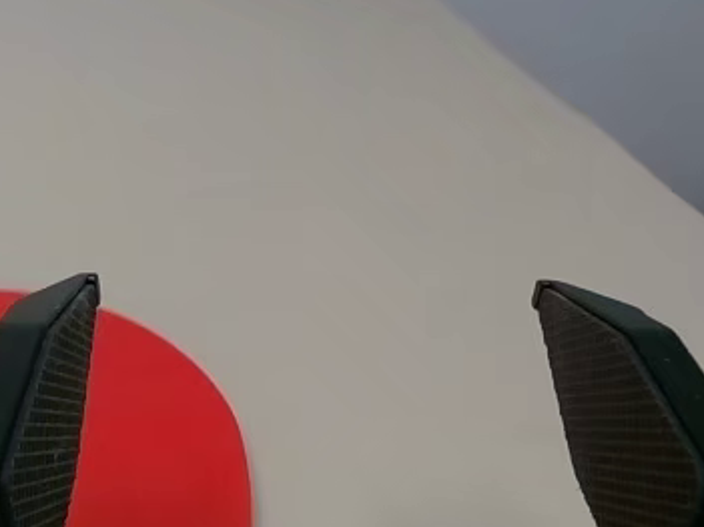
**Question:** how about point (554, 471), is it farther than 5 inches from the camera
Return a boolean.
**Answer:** true

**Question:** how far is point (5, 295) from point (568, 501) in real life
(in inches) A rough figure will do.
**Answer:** 8 inches

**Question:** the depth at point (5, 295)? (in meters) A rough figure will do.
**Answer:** 0.26 meters

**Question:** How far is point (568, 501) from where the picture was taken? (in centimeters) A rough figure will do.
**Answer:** 27 centimeters

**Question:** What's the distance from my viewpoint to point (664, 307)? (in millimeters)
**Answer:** 377 millimeters

